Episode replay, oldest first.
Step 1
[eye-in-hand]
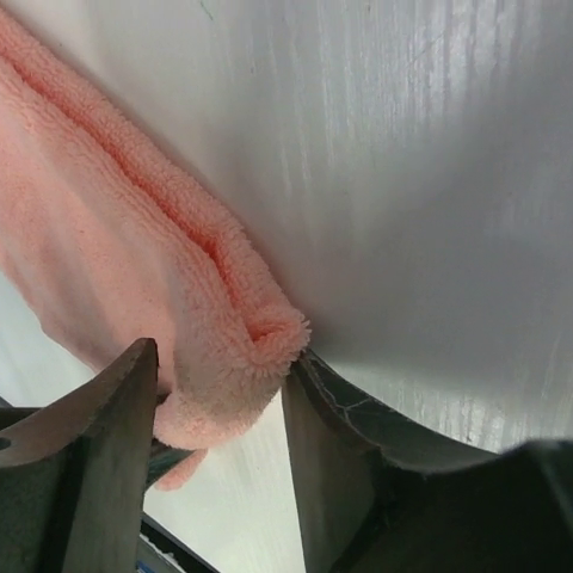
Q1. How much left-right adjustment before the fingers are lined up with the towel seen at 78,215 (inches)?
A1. 1.7 inches left

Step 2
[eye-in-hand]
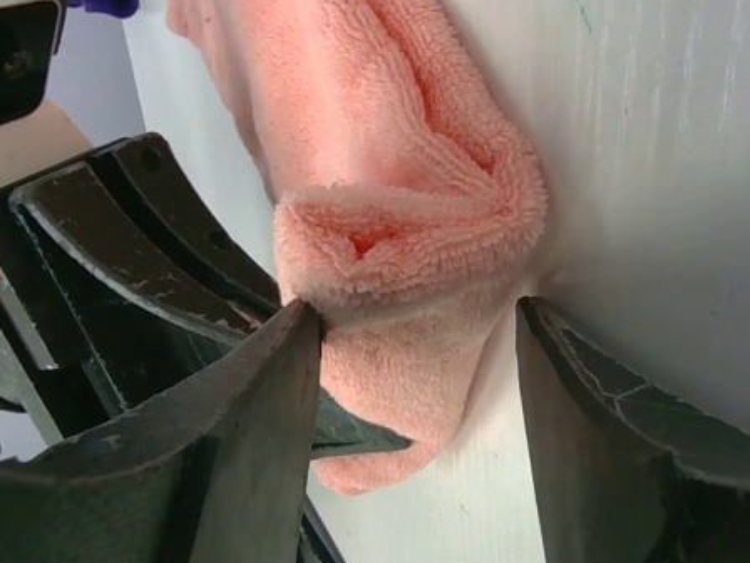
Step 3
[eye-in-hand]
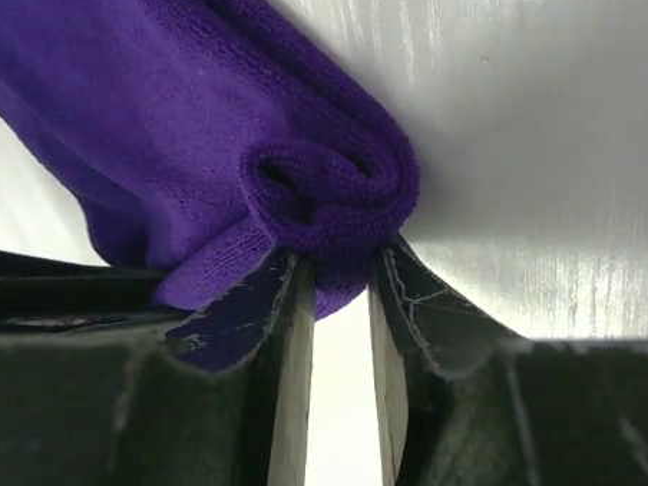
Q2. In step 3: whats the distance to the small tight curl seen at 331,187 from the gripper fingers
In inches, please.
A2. 0.7 inches

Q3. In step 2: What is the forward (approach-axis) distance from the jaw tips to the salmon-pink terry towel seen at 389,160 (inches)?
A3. 1.0 inches

